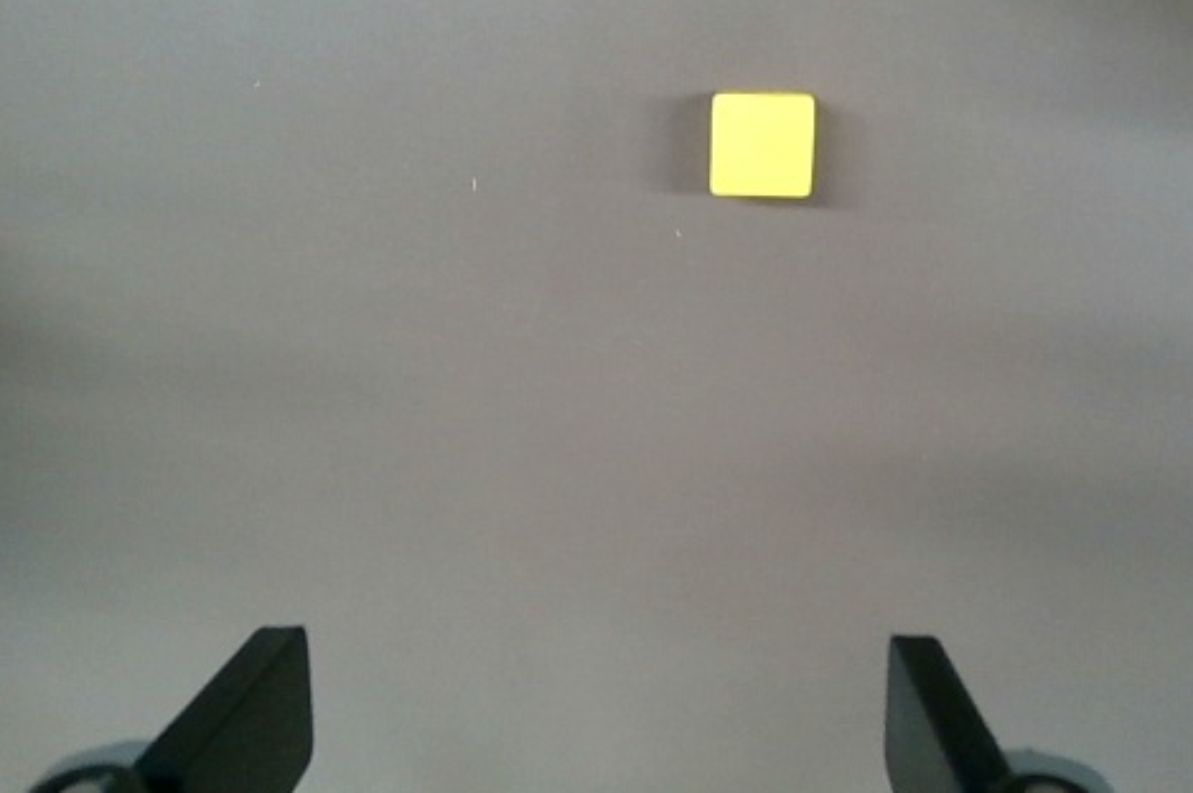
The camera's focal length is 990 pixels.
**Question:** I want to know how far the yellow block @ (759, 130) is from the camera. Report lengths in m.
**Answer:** 0.476 m.

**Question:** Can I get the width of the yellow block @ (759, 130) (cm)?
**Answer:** 4.9 cm.

